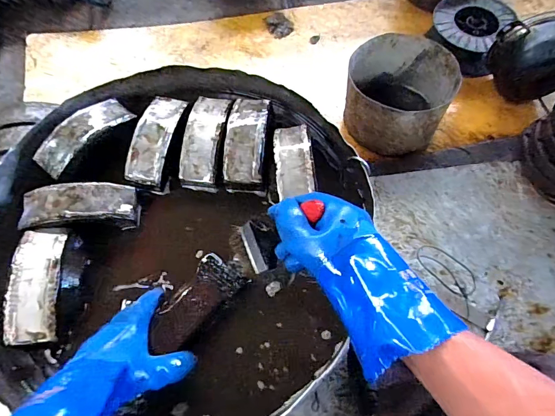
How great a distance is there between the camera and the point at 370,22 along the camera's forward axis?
4.045ft

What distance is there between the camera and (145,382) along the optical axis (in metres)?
0.431

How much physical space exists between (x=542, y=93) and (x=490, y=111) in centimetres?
15.7

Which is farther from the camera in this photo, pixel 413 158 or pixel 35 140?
pixel 413 158

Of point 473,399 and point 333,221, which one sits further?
point 333,221

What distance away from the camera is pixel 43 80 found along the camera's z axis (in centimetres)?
113.5

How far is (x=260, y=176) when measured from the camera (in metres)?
0.574

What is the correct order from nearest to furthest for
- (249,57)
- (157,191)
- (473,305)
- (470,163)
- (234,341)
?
(234,341), (157,191), (473,305), (470,163), (249,57)

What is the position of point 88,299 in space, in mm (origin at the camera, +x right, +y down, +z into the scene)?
(-268, 131, 542)

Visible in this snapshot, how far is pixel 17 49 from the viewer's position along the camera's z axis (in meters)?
1.211

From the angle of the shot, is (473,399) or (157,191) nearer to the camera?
(473,399)

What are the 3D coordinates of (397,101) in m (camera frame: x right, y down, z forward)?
(0.375, -0.331, 1.127)

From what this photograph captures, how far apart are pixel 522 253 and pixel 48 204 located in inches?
40.45

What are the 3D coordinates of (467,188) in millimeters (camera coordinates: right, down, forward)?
(514, -53, 966)

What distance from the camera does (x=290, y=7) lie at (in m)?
1.277

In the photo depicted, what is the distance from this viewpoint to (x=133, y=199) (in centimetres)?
58.5

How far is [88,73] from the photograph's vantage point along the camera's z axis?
115.5 centimetres

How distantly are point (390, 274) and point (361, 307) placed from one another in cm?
4.2

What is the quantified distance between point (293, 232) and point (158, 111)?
372mm

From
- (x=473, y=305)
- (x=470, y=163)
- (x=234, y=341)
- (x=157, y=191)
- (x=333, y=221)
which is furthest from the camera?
(x=470, y=163)

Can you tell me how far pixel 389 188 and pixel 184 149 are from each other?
591 mm

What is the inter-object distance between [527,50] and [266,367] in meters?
1.035

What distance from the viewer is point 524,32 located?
3.024ft
